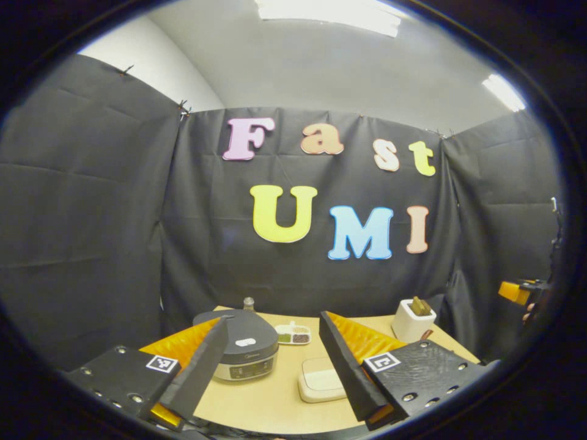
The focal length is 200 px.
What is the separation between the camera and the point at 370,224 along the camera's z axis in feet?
3.318

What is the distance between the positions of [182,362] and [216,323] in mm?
63

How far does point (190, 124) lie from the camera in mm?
1029

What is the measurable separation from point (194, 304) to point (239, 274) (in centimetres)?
35.7

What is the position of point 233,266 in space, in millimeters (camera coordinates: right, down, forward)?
(-318, 287, 993)

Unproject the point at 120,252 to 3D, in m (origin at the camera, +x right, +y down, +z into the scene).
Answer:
(-0.784, 0.163, 0.625)

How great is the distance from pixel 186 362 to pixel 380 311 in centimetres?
119.1

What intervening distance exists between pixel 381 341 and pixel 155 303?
1126mm

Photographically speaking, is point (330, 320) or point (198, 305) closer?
point (330, 320)

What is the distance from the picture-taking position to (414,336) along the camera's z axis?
539 millimetres

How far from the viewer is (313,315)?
3.183ft

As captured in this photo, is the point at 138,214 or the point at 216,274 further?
the point at 216,274

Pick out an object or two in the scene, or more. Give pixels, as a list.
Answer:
- shallow white container [320,383]
- light wooden table [273,400]

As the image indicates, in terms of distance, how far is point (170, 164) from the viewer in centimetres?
97.5

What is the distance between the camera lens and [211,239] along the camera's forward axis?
100.6 cm

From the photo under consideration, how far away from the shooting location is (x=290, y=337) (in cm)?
69.8

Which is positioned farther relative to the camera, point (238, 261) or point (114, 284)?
point (238, 261)

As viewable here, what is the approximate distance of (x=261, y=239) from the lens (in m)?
1.004
